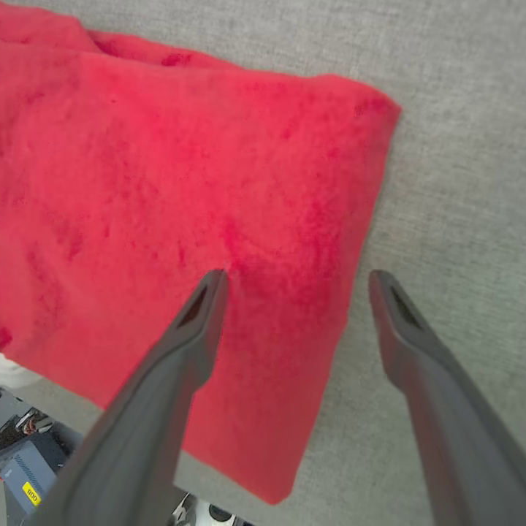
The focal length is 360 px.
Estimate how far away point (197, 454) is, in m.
0.16
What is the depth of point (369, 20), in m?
0.13
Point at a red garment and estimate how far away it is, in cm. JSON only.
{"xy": [97, 165], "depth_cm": 14.2}
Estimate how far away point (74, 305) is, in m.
0.15
